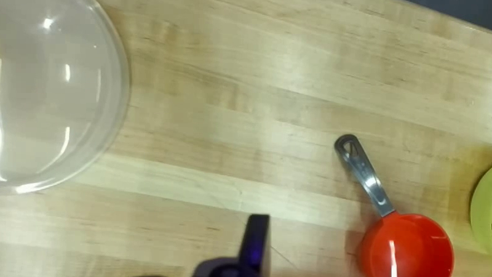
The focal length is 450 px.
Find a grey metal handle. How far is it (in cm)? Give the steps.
Position in the image: (348, 147)
Edges: (341, 136), (389, 213)
Size in the image = √((389 - 341)² + (213 - 136)²) = 91 px
Actual size ≈ 7.7 cm
Distance from the camera = focal length × actual size / size in the image = 450 × 7.7 / 91 = 38.1 cm
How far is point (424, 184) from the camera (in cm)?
41.4
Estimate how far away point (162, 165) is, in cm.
35.0
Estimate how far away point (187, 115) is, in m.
0.351
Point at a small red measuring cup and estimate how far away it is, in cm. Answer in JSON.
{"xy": [405, 256], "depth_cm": 40.7}
